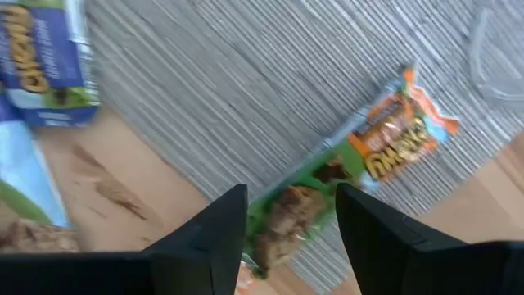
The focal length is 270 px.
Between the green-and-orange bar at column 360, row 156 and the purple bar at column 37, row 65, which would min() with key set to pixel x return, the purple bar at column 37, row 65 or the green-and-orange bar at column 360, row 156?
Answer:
the purple bar
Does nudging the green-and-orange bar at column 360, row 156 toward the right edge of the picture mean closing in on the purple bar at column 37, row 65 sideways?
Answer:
no
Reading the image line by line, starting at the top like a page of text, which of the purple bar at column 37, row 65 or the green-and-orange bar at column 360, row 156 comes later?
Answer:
the green-and-orange bar
